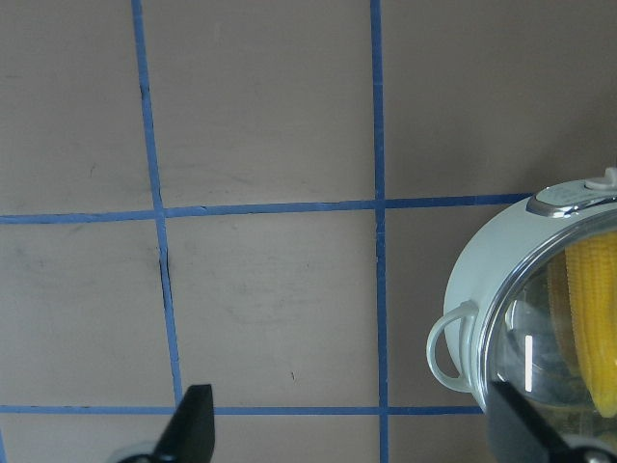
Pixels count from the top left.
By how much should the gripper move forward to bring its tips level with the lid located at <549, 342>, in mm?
272mm
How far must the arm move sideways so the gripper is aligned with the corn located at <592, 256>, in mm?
224mm to the right
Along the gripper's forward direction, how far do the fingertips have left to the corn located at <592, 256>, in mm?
215mm
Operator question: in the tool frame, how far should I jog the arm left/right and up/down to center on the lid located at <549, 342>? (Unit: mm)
223mm to the right, then 80mm down
